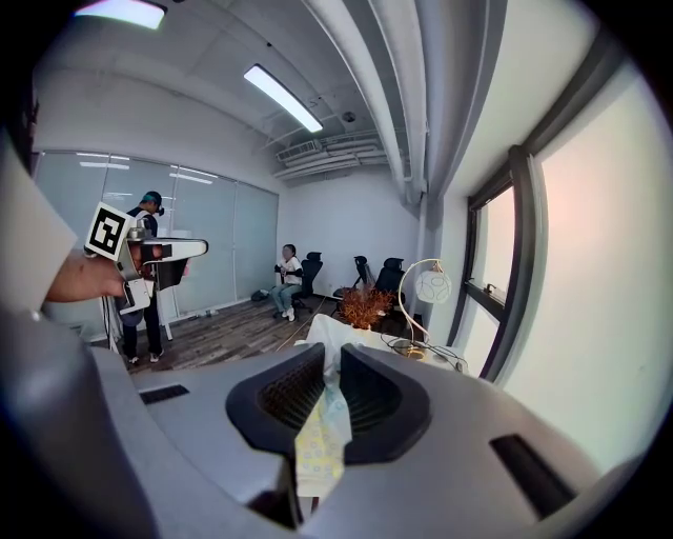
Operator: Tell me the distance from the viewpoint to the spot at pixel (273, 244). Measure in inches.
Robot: It's roughly 140 inches from the lens.
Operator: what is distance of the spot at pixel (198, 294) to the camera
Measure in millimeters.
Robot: That's 2185 millimeters.
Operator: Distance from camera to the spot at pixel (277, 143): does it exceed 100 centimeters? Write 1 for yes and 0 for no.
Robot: 1
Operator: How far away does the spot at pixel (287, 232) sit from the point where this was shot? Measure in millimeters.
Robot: Around 3581 millimeters.
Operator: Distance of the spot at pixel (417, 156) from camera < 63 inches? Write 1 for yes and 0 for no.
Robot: 1
